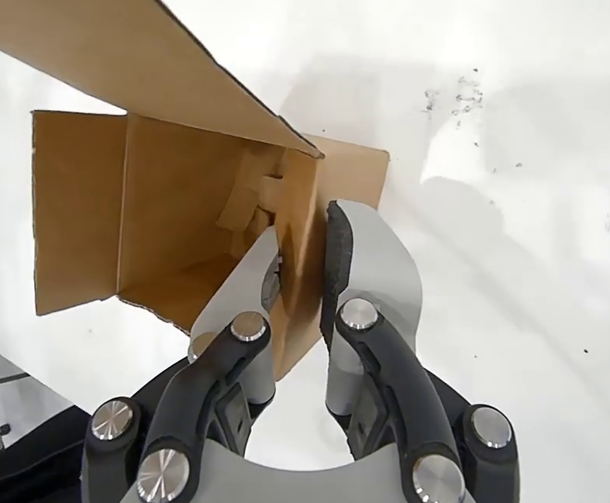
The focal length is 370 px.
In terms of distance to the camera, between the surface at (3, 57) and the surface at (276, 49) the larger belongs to the surface at (3, 57).
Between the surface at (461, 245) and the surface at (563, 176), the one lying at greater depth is the surface at (461, 245).
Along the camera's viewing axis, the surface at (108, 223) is seventeen centimetres out.
